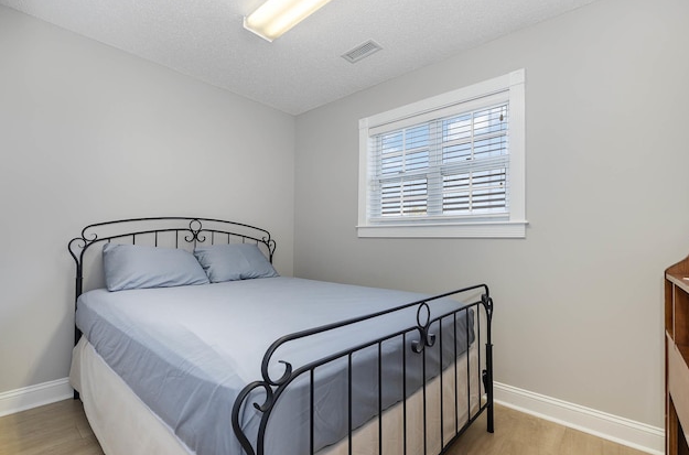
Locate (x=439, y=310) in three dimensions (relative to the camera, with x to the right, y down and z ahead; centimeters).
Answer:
(49, 43, 171)

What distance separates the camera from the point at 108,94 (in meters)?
2.47

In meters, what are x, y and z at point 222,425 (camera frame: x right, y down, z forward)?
(-0.33, 0.53, 0.88)

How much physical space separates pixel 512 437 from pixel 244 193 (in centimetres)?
285

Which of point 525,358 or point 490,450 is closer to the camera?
point 490,450

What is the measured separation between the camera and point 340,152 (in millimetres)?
3284

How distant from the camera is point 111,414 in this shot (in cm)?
151

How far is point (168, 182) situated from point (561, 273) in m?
2.97

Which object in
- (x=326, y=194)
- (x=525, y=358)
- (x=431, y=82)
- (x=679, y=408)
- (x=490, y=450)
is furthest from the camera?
(x=326, y=194)

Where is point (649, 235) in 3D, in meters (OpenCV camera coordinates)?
(1.60, 0.04, 1.74)

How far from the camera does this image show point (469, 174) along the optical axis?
246cm

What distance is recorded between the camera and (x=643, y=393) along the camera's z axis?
1.73 metres

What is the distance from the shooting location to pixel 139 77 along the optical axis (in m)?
2.62

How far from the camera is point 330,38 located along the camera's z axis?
2.33 metres

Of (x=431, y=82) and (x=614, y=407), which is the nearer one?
(x=614, y=407)

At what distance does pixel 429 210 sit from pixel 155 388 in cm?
213

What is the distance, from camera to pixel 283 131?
3.66 meters

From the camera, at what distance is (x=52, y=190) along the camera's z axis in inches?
86.9

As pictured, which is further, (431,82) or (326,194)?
(326,194)

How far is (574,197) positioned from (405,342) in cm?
144

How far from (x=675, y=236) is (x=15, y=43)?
13.0 ft

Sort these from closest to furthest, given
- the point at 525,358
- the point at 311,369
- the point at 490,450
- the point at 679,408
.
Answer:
the point at 311,369 < the point at 679,408 < the point at 490,450 < the point at 525,358

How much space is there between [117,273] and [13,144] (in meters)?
1.01
